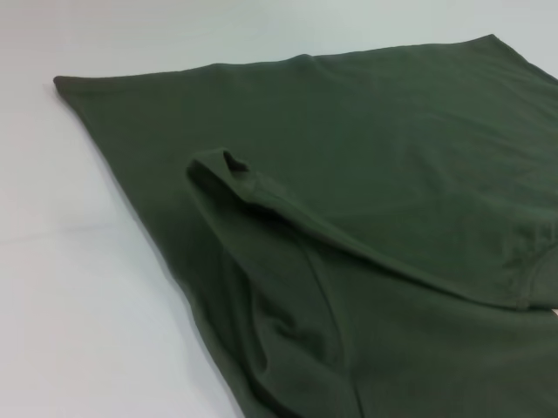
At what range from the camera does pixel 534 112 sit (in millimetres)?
510

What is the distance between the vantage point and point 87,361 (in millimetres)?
238

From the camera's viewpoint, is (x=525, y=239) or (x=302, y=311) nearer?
(x=302, y=311)

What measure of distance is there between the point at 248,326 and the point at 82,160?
16.6 centimetres

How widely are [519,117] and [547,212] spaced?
14.7 centimetres

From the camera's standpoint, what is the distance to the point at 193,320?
26.3 centimetres

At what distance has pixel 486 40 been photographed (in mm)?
646

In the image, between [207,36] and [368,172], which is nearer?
[368,172]

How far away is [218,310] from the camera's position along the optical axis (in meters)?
0.269

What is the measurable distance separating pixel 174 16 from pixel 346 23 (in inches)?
7.88

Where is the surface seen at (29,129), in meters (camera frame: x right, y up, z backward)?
(-0.166, 0.056, -0.365)

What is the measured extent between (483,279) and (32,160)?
28.6 cm

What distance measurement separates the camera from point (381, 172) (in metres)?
0.392

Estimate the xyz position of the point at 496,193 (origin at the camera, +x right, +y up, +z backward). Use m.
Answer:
(0.163, 0.013, -0.391)

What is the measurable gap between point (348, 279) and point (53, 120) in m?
0.236

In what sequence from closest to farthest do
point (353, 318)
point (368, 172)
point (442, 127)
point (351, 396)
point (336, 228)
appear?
point (351, 396) → point (353, 318) → point (336, 228) → point (368, 172) → point (442, 127)

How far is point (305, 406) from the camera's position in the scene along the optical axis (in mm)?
222

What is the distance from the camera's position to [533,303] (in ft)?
0.993

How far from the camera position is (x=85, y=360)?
0.238 metres

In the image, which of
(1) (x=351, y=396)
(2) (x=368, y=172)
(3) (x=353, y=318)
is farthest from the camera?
(2) (x=368, y=172)

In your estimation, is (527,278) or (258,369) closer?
(258,369)

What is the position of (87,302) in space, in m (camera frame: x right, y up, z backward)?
(-0.091, -0.045, -0.262)

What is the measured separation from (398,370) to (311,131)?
0.225 meters
